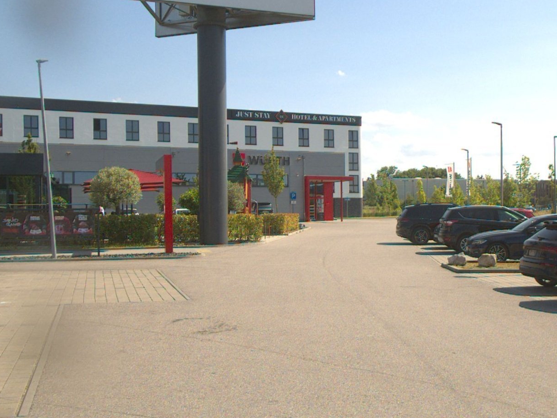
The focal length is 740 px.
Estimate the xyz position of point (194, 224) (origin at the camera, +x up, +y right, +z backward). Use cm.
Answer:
(-64, -369, -3310)

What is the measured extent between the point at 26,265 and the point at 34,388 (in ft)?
52.6

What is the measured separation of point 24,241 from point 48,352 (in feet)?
56.8

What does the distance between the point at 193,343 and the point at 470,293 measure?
7.22m

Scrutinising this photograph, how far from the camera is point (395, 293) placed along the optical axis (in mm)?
14383

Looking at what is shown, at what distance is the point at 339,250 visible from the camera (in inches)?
1119

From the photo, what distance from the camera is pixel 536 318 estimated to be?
10.8 metres

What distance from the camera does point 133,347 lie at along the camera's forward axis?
341 inches

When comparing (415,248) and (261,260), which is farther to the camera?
(415,248)

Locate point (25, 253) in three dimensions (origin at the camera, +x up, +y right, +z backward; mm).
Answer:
(-1560, -9357, -28015)

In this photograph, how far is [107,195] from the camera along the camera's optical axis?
31813 mm

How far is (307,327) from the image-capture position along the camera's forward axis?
33.2 ft

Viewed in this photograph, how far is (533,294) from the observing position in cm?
1402

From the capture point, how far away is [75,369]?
747 centimetres

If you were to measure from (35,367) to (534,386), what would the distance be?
4.89m

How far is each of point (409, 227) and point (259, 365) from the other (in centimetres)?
2580

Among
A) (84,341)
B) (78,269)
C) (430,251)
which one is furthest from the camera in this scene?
(430,251)

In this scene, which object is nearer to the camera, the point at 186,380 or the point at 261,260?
the point at 186,380

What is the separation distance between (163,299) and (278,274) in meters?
5.23

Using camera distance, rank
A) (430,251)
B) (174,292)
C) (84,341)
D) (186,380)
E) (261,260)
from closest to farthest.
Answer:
1. (186,380)
2. (84,341)
3. (174,292)
4. (261,260)
5. (430,251)

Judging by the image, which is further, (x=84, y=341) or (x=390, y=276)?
(x=390, y=276)

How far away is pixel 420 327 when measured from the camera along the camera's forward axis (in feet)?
33.2

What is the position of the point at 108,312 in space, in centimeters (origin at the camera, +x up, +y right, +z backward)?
(-156, -268, -1186)
